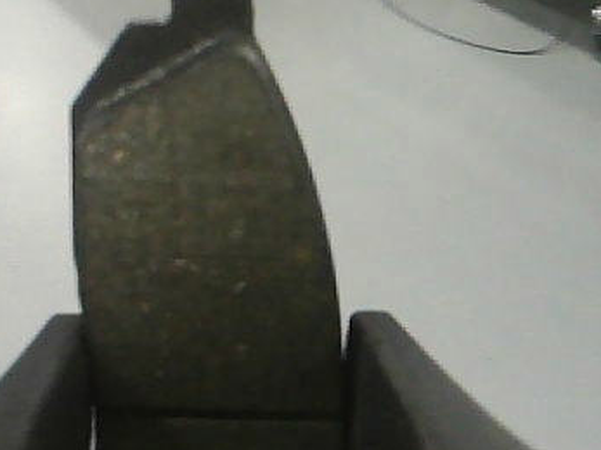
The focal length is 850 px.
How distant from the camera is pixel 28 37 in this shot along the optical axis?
2.23 metres

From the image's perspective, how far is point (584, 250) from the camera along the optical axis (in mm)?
1687

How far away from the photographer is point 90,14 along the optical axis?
2.36 meters

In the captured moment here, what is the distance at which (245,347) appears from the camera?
11.5 cm

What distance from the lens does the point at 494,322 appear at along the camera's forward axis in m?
1.53

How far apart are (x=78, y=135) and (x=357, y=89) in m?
2.03

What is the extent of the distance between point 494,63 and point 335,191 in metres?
0.72

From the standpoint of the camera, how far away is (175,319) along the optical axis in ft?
0.37

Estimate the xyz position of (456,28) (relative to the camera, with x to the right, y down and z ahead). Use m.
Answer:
(0.431, -0.546, 2.392)

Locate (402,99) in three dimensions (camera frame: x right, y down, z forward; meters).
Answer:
(0.246, -0.305, 2.086)

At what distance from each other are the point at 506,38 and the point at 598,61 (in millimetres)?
237

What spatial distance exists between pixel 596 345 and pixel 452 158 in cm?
55.1

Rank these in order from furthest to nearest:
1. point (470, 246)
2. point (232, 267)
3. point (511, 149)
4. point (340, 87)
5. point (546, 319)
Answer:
point (340, 87)
point (511, 149)
point (470, 246)
point (546, 319)
point (232, 267)

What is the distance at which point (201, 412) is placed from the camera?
0.12m

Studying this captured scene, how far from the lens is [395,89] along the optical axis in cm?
212.2

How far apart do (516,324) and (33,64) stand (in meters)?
1.34

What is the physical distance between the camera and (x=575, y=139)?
197.8 centimetres

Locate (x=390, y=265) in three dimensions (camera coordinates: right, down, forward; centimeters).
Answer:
(16.5, 7.5, 162.3)

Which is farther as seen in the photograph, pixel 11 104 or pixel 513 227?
pixel 11 104

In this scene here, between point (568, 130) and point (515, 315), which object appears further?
point (568, 130)

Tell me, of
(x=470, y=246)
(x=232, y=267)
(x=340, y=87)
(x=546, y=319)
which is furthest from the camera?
(x=340, y=87)

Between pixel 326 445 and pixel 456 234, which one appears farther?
pixel 456 234
